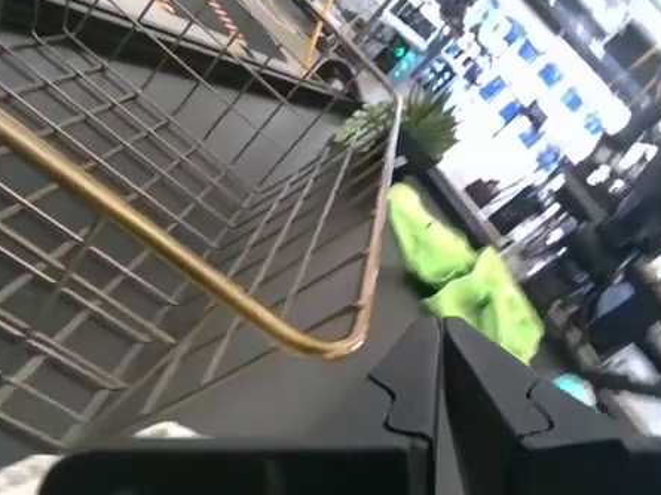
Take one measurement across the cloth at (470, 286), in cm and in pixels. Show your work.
Physical size ≈ 20.0 cm
Endpoints: (394, 230), (540, 338)
Apparent size = sqrt((540 - 394)^2 + (338 - 230)^2) = 182 px
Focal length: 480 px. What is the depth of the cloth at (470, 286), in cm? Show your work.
Depth = focal length * physical size / apparent size = 480 * 20.0 / 182 = 52.7 cm
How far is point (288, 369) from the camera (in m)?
0.272
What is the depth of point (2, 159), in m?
0.220
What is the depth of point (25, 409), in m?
0.166
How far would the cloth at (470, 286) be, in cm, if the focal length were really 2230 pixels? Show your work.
Depth = focal length * physical size / apparent size = 2230 * 20.0 / 182 = 245.1 cm
